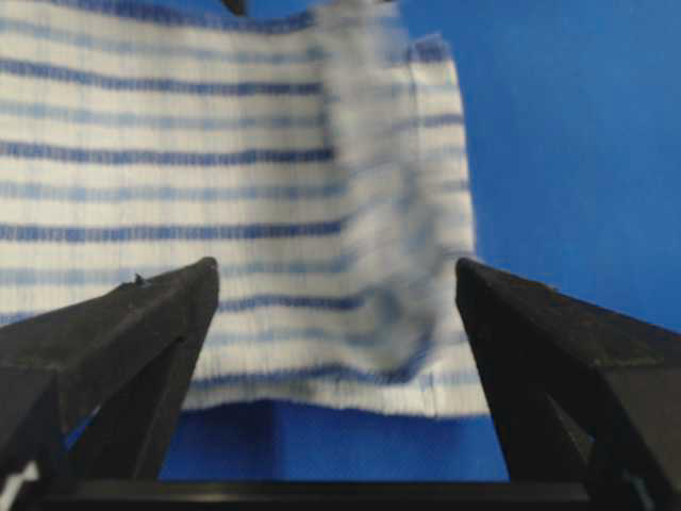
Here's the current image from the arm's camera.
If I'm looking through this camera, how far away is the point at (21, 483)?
About 8.6 cm from the camera.

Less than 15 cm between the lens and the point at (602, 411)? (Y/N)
Y

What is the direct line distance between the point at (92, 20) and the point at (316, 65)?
roughly 7.6 cm

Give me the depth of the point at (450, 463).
The camera is 20.1 cm from the point at (450, 463).

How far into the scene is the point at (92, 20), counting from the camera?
Maybe 22.0 cm.

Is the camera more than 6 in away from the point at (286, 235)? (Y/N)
Y

